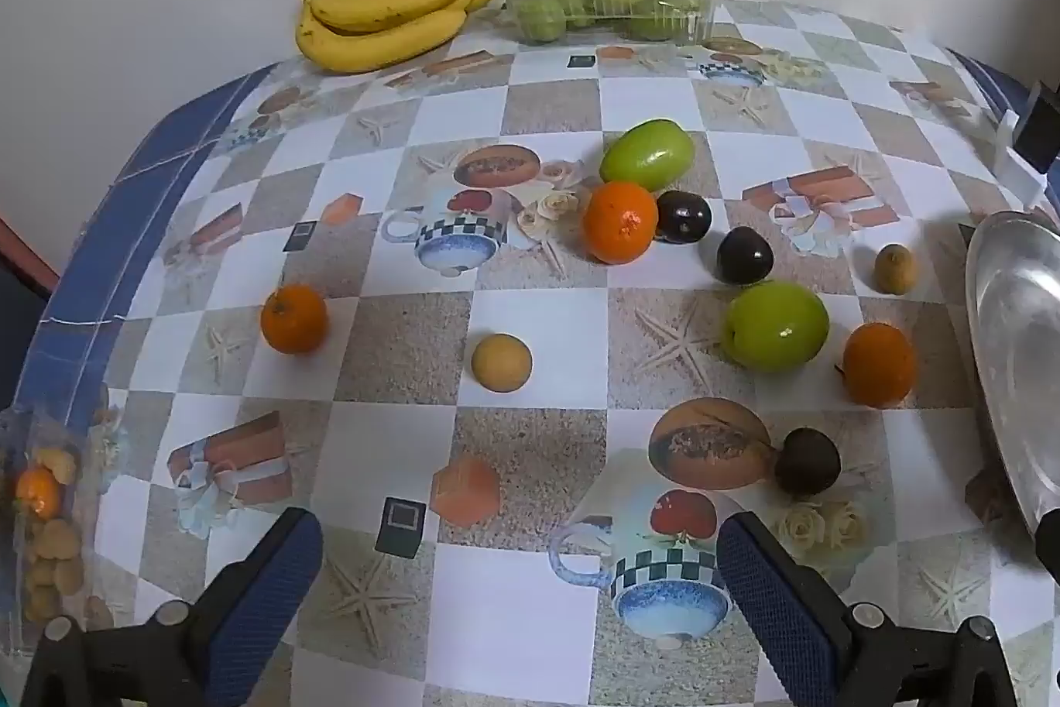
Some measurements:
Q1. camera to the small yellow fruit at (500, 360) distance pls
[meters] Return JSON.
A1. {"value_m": 0.194}

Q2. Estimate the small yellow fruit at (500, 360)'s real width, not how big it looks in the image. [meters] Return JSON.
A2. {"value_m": 0.025}

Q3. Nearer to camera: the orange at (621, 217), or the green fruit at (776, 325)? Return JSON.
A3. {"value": "green fruit"}

